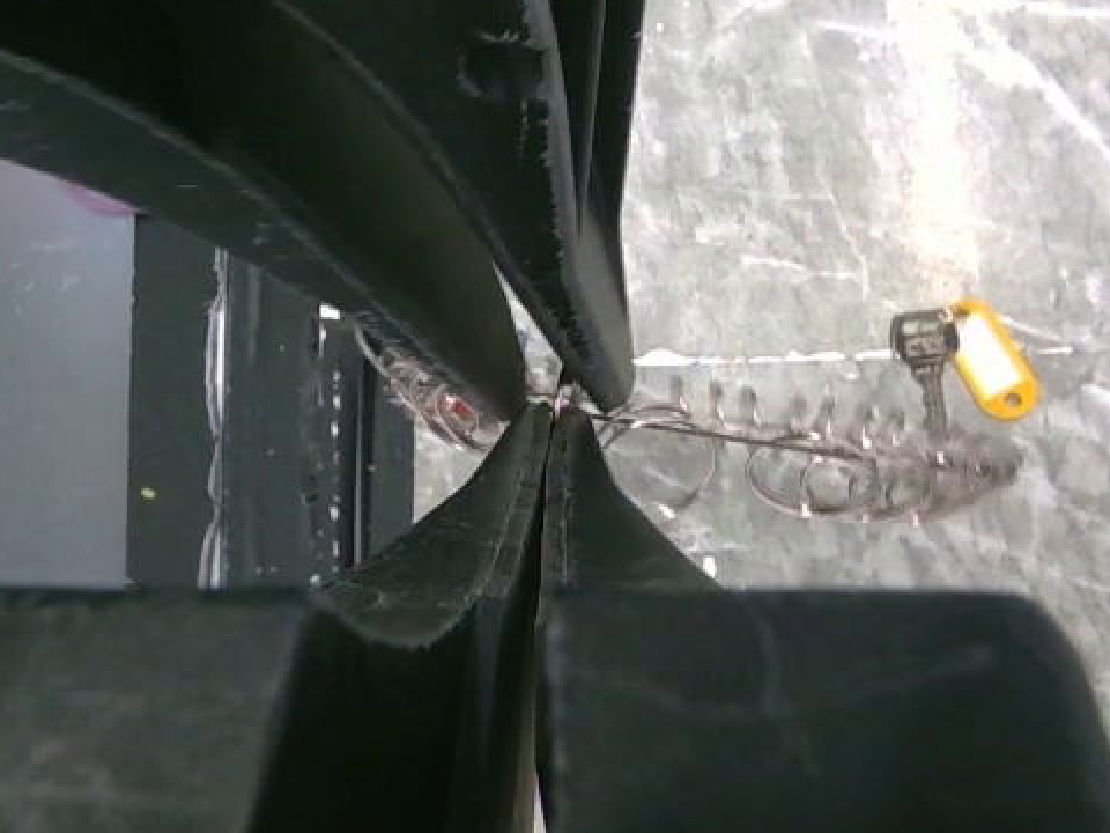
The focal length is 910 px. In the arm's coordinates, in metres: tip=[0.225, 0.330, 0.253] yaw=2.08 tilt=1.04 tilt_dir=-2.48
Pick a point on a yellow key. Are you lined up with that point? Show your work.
Yellow key: at (990, 364)
Going straight down, the gripper lands at: (724, 438)
Offset right in the picture ≈ 0.104 m
Offset up in the picture ≈ 0.028 m
Picture right, in the arm's axes = (cos(yaw), sin(yaw)) = (cos(2.08), sin(2.08)) = (-0.487, 0.873)
Picture up, in the arm's axes = (-sin(yaw), cos(yaw)) = (-0.873, -0.487)
Move = offset right · picture right + offset up · picture up = 0.104 · (-0.487, 0.873) + 0.028 · (-0.873, -0.487) = (-0.075, 0.077) m
Target = tip + move = (0.225, 0.330) + (-0.075, 0.077) = (0.150, 0.407) m
Distance to move = √((-0.075)² + 0.077²) = 0.107 m
Lined up (within 0.02 m)? 0.107 ≥ 0.02, so no
